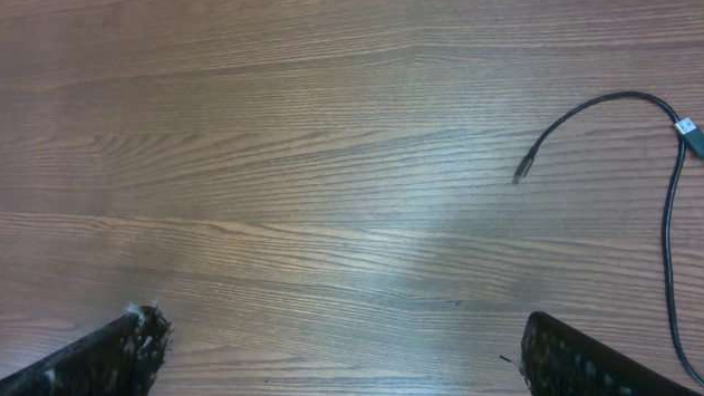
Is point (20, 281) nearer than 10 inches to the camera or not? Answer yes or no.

No.

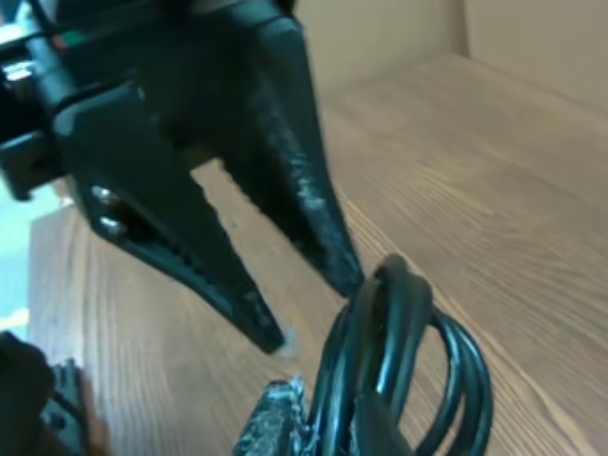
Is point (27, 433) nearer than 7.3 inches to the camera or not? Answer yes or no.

No.

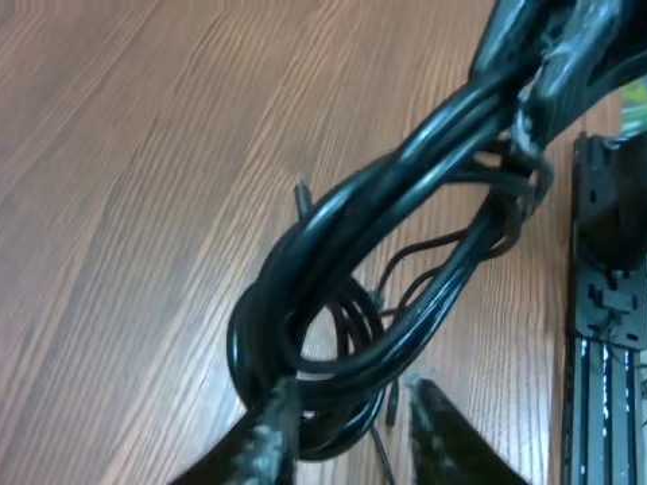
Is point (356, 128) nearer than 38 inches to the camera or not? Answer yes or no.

Yes.

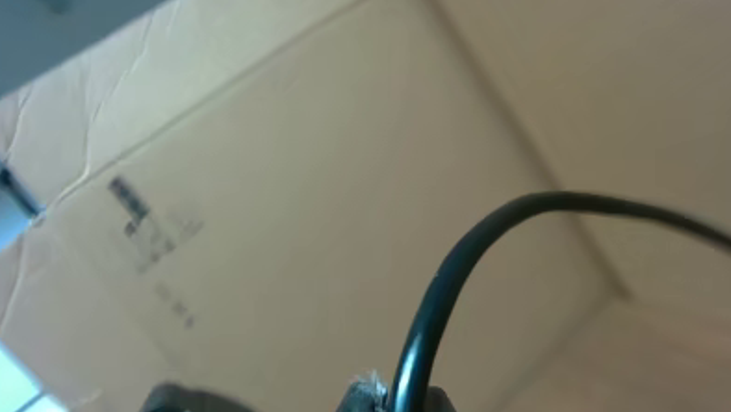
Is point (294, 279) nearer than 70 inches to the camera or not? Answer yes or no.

Yes.

